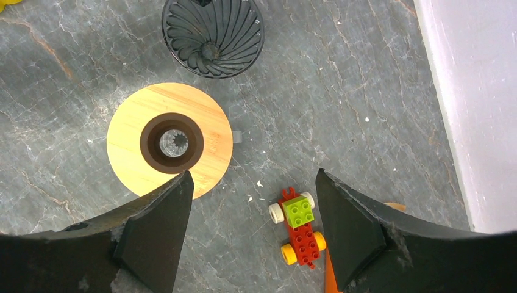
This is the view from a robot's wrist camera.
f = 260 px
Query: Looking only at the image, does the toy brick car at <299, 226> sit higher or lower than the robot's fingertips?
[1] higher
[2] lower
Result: 2
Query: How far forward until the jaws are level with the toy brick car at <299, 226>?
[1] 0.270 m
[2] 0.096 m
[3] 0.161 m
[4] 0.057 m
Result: 4
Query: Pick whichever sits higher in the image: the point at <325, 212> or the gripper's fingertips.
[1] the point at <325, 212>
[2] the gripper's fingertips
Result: 2
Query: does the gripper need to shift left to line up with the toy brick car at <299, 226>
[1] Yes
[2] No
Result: 2
